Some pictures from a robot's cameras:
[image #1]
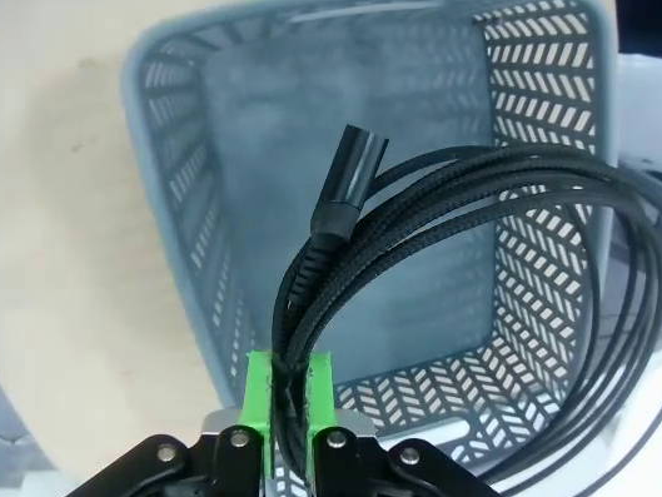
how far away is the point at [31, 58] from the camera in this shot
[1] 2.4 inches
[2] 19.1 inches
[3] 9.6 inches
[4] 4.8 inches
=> 3
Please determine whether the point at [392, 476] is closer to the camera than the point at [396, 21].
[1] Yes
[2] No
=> 1
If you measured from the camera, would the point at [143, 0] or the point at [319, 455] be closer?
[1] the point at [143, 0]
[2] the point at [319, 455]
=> 2
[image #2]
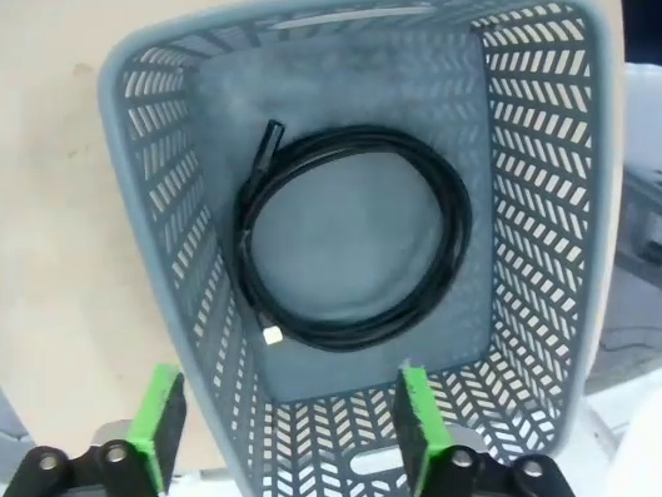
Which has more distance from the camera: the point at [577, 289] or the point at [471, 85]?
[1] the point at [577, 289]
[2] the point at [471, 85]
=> 2
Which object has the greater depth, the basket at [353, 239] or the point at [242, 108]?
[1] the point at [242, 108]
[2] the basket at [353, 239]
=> 2
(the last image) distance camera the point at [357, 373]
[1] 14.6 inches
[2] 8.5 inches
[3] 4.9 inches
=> 1
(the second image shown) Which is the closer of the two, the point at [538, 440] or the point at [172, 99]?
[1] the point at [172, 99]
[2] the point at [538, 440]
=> 1
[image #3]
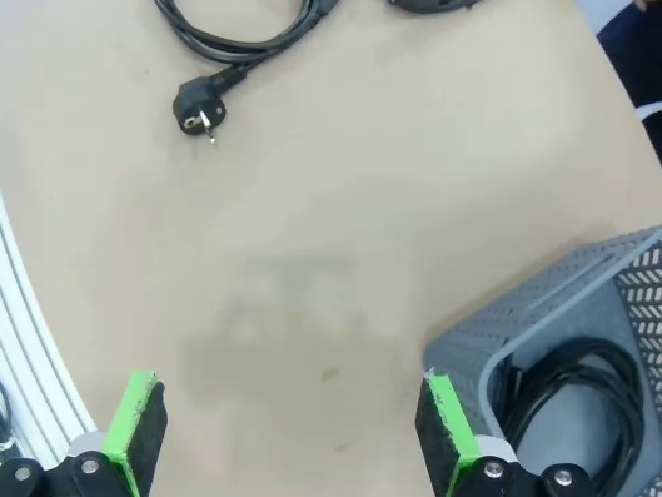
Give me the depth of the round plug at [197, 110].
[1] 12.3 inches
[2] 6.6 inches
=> 1
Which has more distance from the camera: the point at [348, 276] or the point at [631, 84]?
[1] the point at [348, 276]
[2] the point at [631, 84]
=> 2
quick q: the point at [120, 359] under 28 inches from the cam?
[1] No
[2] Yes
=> 2
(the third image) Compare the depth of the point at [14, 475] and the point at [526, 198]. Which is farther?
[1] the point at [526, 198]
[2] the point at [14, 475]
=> 1
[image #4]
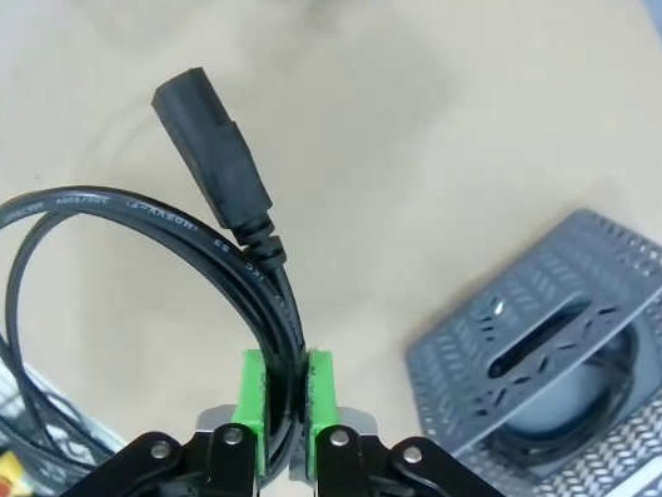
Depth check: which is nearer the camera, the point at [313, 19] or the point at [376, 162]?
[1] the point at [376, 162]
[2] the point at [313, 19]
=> 2
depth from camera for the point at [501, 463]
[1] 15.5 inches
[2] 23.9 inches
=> 1
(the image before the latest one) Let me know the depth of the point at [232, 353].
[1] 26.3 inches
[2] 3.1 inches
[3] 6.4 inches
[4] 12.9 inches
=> 4
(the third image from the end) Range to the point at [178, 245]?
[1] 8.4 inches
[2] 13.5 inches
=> 1
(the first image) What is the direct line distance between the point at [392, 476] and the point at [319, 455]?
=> 0.6 inches
